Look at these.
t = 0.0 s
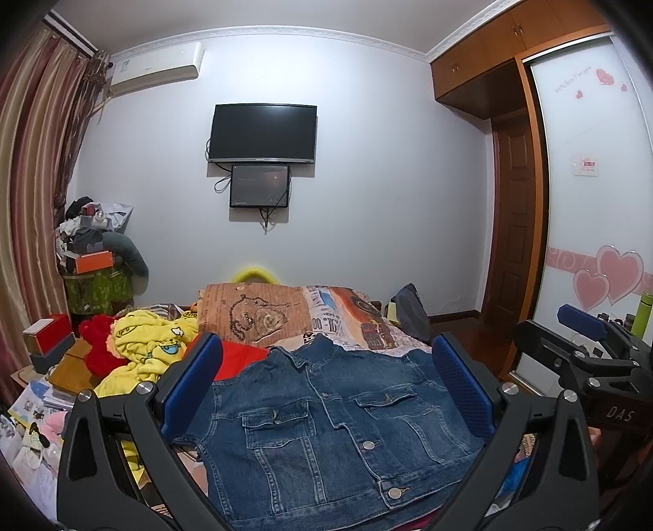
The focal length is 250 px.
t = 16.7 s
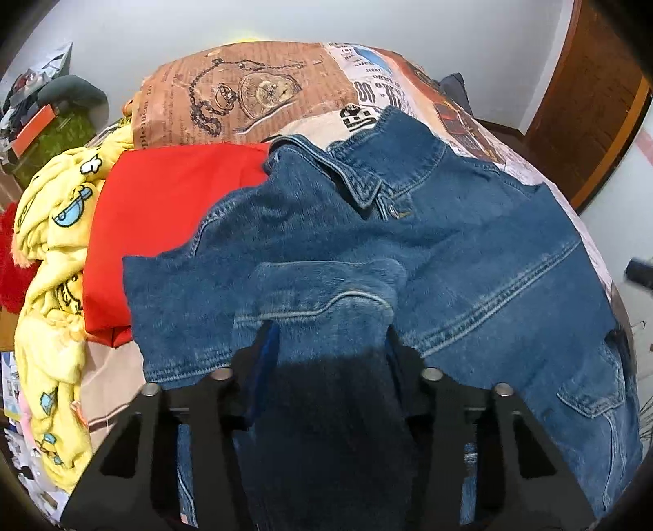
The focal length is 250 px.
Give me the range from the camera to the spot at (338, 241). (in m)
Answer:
around 0.17m
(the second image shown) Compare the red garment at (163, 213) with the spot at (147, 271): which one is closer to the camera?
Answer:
the spot at (147, 271)
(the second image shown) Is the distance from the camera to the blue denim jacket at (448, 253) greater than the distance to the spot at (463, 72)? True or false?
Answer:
false
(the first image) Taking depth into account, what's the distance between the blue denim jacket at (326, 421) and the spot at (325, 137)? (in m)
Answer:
around 1.72m
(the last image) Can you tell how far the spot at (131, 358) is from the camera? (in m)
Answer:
around 0.18m
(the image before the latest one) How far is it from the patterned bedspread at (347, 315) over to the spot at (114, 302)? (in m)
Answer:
around 1.52m
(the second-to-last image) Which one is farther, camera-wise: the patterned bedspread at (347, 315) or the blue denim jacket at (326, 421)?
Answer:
the patterned bedspread
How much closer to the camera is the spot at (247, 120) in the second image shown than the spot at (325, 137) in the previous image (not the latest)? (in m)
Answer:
1.25m
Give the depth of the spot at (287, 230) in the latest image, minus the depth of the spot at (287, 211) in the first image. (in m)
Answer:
-1.52m
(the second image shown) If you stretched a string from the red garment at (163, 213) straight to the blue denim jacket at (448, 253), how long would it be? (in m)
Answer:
around 0.27m
